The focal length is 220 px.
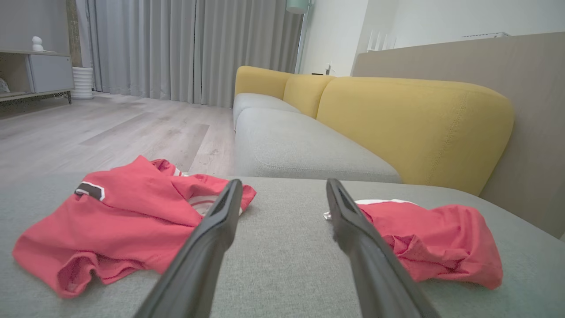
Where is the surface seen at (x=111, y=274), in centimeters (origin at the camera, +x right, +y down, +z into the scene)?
(-15.9, 9.8, 19.3)

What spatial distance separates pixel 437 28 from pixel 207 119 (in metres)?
2.190

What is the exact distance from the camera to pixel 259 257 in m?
0.243

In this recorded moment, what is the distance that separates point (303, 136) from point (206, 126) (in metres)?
1.597

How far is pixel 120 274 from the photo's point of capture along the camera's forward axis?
196 mm

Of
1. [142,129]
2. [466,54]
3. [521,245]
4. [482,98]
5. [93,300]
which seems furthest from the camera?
[142,129]

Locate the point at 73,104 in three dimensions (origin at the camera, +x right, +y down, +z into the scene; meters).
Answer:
(-2.190, -0.677, 2.151)

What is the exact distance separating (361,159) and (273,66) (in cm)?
311.2

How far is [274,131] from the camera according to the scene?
2.966 ft

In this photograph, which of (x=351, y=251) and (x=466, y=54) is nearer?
(x=351, y=251)

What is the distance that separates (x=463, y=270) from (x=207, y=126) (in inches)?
89.18

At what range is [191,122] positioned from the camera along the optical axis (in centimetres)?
226.0

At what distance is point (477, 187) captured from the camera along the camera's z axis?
0.780 metres

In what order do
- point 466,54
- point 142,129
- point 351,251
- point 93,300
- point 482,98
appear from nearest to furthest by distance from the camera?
point 351,251 < point 93,300 < point 482,98 < point 466,54 < point 142,129

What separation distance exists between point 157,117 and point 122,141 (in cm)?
80.4

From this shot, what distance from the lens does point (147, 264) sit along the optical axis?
201 mm

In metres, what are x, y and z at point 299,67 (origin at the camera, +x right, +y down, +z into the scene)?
(0.253, -1.568, 3.320)

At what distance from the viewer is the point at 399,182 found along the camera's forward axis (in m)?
0.781

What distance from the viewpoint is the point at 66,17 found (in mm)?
2198

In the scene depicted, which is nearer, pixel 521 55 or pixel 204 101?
pixel 521 55

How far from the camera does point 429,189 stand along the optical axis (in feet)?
1.860

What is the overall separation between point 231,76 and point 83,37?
1.936 metres

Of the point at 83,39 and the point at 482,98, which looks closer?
the point at 482,98
